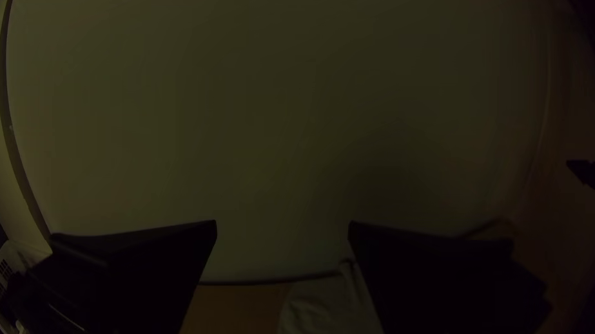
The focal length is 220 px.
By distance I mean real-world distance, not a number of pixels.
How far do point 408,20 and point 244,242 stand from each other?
493 millimetres

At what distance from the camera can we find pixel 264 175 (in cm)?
33.7

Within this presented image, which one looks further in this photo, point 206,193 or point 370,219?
point 370,219

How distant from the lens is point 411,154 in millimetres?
391

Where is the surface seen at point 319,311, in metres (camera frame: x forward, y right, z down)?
(0.369, 0.048, 0.284)

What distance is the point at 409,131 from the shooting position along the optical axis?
14.47 inches

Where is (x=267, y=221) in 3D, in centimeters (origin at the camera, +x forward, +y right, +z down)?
(37.8, -5.2, 9.5)

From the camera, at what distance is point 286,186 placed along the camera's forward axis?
354 millimetres

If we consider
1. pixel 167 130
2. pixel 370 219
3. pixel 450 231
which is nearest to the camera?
pixel 167 130

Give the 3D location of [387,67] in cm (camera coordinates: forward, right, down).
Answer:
(30.8, 14.5, -15.8)

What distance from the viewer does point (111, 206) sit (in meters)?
0.294

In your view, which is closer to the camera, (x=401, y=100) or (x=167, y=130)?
(x=167, y=130)

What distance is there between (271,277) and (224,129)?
1.099 ft

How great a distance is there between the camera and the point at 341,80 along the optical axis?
0.300 m

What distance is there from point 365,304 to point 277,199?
0.287m

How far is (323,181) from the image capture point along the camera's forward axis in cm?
36.7

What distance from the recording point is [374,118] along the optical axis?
340mm

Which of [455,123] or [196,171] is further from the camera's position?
[455,123]

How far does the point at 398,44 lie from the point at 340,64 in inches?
4.62

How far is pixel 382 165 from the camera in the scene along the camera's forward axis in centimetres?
38.3

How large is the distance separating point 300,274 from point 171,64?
0.470 metres

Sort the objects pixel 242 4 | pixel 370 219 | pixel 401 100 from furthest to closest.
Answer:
1. pixel 370 219
2. pixel 401 100
3. pixel 242 4

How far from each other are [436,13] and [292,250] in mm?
551
